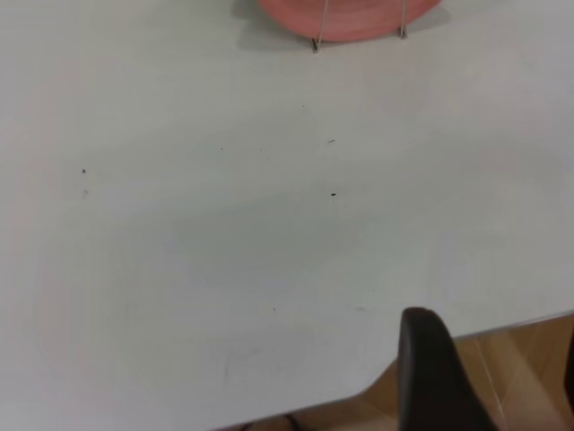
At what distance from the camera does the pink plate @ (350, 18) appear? 0.514 metres
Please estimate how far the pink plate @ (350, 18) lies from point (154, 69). 0.187 metres
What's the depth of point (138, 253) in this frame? 0.445 metres
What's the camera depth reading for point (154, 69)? 0.509 metres
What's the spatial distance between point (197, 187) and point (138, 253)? 0.073 metres
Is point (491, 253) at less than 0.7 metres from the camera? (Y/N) Y
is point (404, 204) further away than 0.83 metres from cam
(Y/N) N
